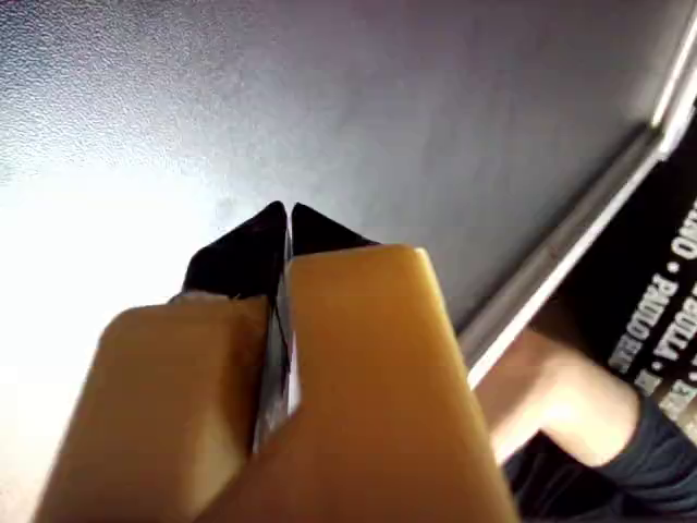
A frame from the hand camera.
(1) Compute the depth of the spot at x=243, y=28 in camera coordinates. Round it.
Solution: 20 cm.
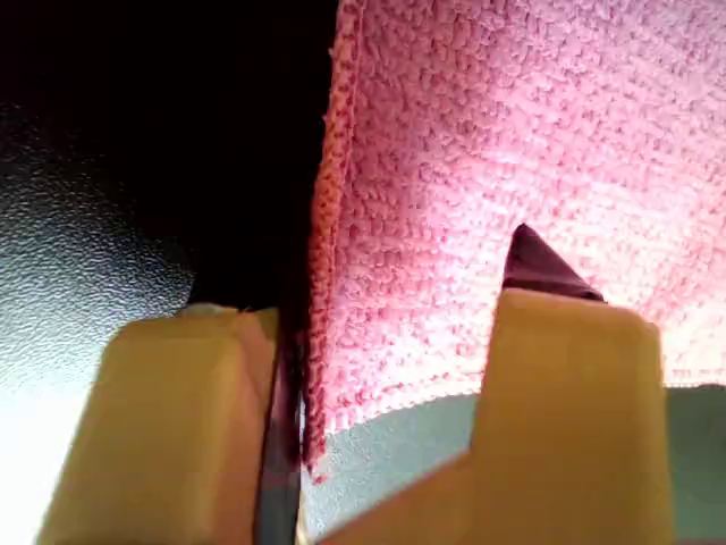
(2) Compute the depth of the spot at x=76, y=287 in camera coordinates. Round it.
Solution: 15 cm.
